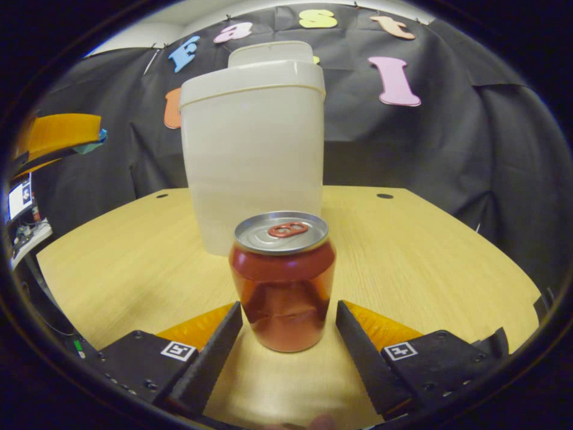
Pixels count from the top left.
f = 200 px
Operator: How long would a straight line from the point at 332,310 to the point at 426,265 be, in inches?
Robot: Looks like 6.2in.
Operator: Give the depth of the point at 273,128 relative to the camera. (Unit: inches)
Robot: Estimated at 8.0in.
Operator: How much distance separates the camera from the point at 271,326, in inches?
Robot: Depth: 4.1in.
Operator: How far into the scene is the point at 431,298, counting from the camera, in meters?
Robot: It's roughly 0.147m from the lens.
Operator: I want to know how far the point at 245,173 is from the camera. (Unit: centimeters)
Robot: 22.5cm.
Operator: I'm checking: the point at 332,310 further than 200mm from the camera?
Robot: no
